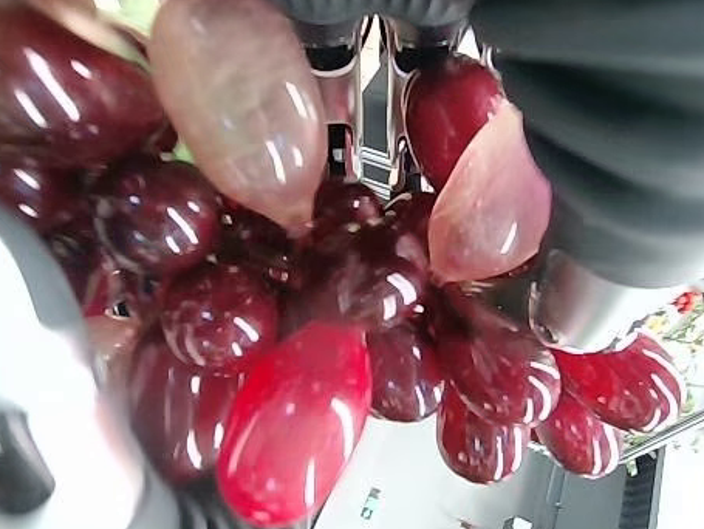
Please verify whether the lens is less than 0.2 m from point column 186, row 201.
Yes
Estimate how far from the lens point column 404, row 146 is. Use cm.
11.9 cm
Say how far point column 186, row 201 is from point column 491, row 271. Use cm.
5.4 cm
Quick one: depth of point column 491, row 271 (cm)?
8.5 cm
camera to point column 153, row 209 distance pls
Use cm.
8.6 cm
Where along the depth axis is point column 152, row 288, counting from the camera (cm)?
9.3 cm
